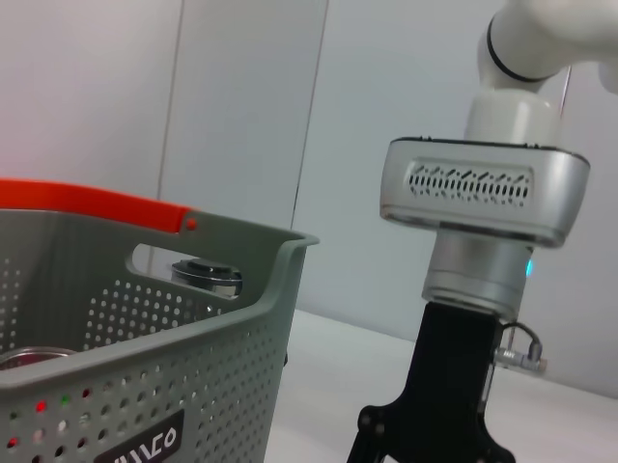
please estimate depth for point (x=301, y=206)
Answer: 101.7 centimetres.
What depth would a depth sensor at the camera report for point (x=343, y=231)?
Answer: 98.3 centimetres.
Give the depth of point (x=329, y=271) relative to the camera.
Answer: 99.5 centimetres.
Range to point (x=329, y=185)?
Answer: 99.2 centimetres.
